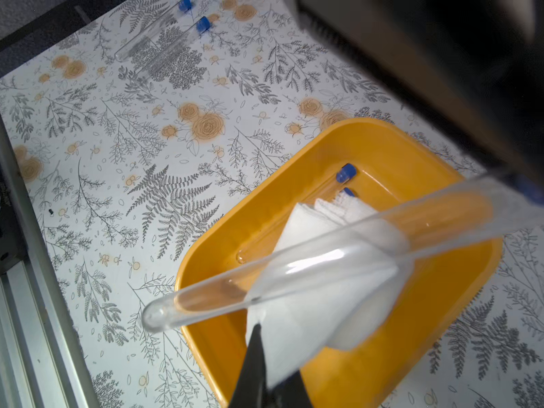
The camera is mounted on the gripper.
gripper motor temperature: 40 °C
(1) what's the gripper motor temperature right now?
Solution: the gripper motor is at 40 °c.
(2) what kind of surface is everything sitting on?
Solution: a white surface with a leaf and flower pattern
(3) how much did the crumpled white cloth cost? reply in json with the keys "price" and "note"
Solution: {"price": null, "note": "can't tell the price from a photo"}
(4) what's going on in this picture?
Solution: a clear tube is held up close to the camera over a yellow-orange tray with a white cloth and a blue-capped tube in it, and more blue-capped tubes lie nearby.
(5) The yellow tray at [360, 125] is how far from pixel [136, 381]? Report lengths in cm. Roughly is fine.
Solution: 32 cm.
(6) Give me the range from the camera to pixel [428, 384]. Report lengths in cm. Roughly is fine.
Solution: 20 cm.
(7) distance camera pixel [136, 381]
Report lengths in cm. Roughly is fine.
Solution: 22 cm.
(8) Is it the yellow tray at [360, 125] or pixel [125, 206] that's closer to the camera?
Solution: The yellow tray at [360, 125].
